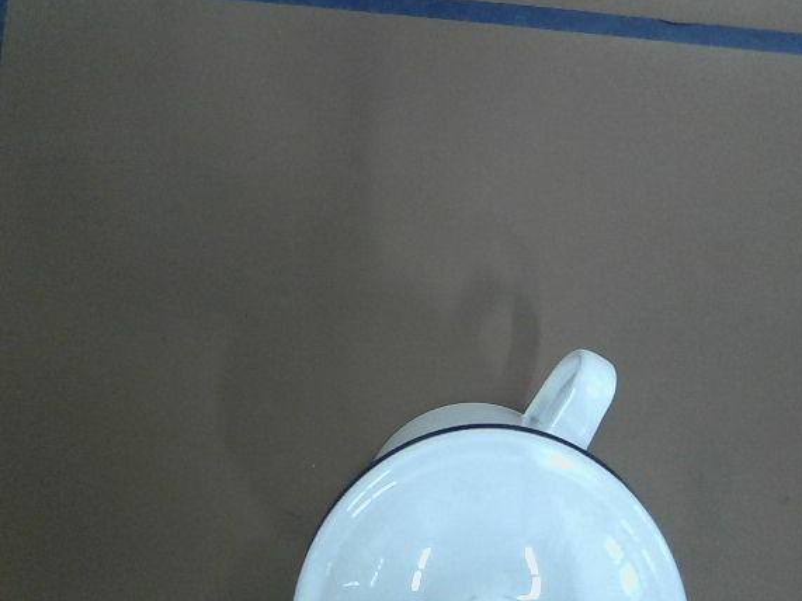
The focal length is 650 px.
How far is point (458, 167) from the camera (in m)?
0.29
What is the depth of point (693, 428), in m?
0.29
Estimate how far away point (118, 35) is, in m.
0.29
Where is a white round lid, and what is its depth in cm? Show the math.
Pixel: (479, 521)
Edge pixels: (322, 525), (655, 525)
Apparent span = 655 − 322 = 333 px
True span ≈ 8.7 cm
Distance = focal length × true span ÷ apparent span = 650 × 8.7 ÷ 333 = 17.0 cm
